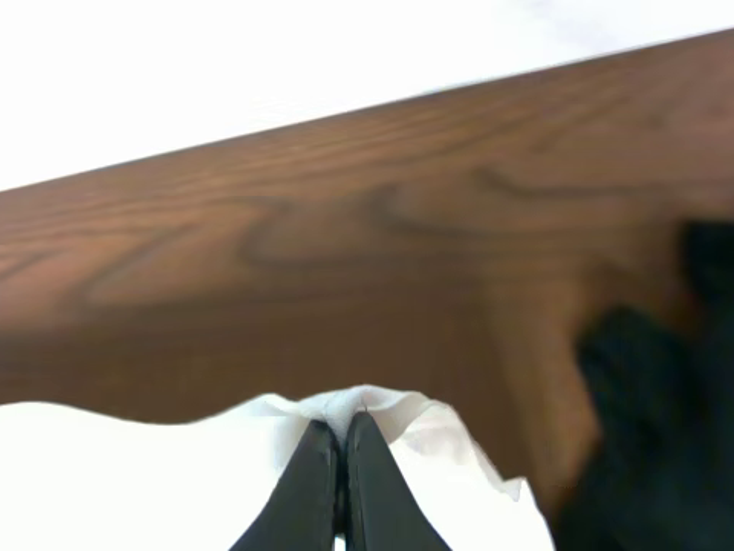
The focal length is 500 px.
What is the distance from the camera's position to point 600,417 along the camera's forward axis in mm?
276

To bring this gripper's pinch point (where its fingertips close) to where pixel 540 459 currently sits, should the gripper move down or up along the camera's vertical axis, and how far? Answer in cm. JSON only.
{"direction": "down", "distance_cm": 6.8}

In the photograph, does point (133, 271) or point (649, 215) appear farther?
point (133, 271)

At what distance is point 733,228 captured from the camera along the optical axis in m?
0.279

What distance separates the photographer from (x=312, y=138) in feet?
1.180

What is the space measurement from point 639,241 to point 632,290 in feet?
0.103

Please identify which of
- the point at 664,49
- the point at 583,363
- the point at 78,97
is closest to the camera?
the point at 583,363

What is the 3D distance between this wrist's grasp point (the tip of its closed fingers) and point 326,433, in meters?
0.014

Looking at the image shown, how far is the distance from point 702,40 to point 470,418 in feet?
0.961

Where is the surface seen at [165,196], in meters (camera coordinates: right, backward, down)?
(-0.151, -0.365, -0.059)

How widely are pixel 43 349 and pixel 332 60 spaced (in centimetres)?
28.4

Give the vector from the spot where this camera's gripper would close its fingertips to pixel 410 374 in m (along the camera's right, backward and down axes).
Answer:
(0.031, -0.208, 0.025)

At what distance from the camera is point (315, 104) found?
13.76 inches

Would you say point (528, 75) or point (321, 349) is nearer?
point (321, 349)

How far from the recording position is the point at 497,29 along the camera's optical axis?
0.307 m

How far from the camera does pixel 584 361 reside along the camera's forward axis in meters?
0.281

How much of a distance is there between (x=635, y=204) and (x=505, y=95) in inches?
4.40

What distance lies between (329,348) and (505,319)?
109 mm

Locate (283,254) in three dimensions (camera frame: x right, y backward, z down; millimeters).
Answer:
(-57, -337, -14)

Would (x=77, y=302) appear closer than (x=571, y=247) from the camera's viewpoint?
No

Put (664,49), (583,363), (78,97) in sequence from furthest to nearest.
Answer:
(664,49), (78,97), (583,363)

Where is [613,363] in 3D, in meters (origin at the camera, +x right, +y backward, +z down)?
(0.127, -0.260, 0.045)

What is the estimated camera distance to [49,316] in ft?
1.150

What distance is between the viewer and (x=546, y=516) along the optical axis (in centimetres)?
27.0

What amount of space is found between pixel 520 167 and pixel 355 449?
28.9cm

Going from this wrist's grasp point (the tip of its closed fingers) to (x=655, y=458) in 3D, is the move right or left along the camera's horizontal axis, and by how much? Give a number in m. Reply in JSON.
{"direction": "right", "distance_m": 0.136}

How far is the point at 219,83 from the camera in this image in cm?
31.3
